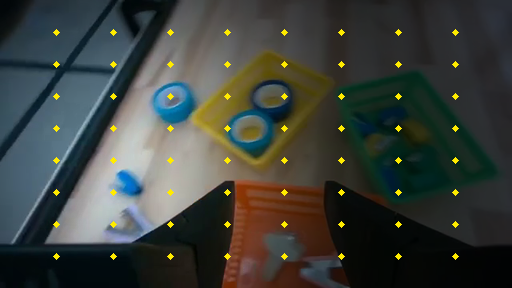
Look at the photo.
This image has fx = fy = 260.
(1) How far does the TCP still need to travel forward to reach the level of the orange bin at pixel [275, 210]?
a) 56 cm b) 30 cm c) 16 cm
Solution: c) 16 cm
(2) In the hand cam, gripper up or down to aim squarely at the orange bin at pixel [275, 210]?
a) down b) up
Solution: a) down
